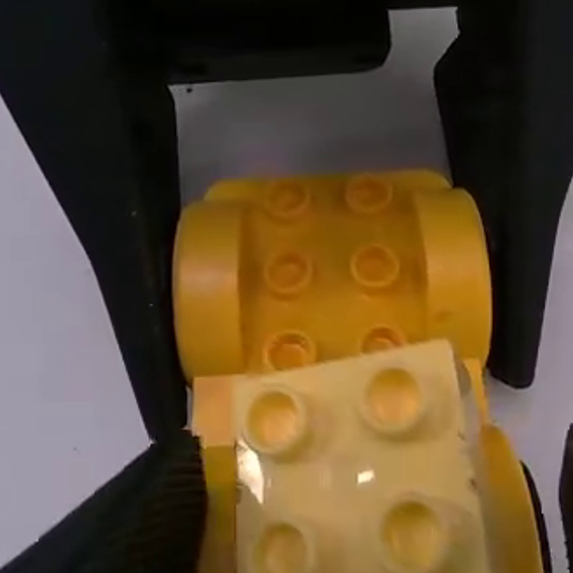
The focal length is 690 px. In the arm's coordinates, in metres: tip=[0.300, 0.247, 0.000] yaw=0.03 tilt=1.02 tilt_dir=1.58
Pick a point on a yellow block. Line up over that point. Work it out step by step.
Yellow block: at (297, 271)
Where the gripper would land: (381, 465)
Error right in the image ≈ -0.014 m
Error up in the image ≈ 0.036 m
Image right, in the arm's axes = (cos(yaw), sin(yaw)) = (cos(0.03), sin(0.03)) = (1.000, 0.030)
Image up, in the arm's axes = (-sin(yaw), cos(yaw)) = (-0.030, 1.000)
Move = error right × image right + error up × image up = -0.014 × (1.000, 0.030) + 0.036 × (-0.030, 1.000) = (-0.015, 0.036) m
Target = tip + move = (0.300, 0.247) + (-0.015, 0.036) = (0.285, 0.283) m
Length of the move = √((-0.015)² + 0.036²) = 0.039 m
Lined up to begin with (within 0.02 m)? 0.039 ≥ 0.02, so no
